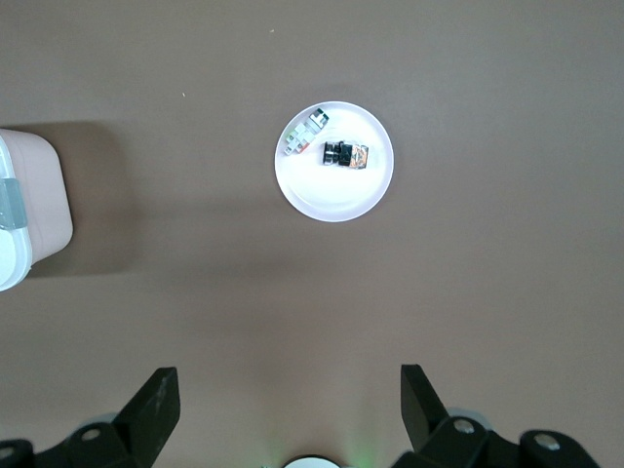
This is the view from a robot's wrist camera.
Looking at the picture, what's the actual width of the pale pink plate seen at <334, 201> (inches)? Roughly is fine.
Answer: around 7 in
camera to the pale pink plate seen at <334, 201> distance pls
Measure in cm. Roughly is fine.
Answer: around 61 cm
